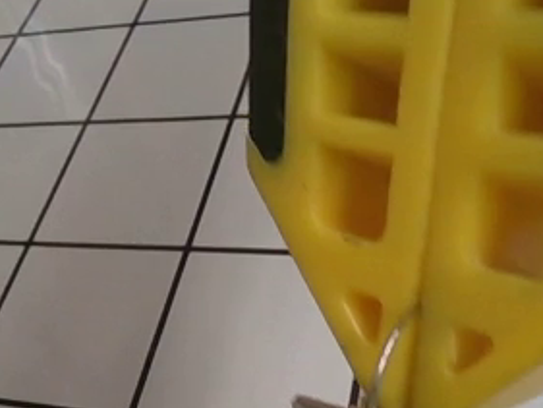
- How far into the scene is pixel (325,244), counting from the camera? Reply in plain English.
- Pixel (325,244) sits 9.3cm from the camera.
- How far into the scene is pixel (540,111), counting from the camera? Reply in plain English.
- Pixel (540,111) sits 8.1cm from the camera.
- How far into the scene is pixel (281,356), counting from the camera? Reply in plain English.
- Pixel (281,356) sits 34.5cm from the camera.
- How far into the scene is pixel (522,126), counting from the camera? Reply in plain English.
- Pixel (522,126) sits 8.1cm from the camera.
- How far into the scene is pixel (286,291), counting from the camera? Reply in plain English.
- Pixel (286,291) sits 37.0cm from the camera.
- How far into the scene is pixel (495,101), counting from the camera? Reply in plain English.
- Pixel (495,101) sits 7.9cm from the camera.
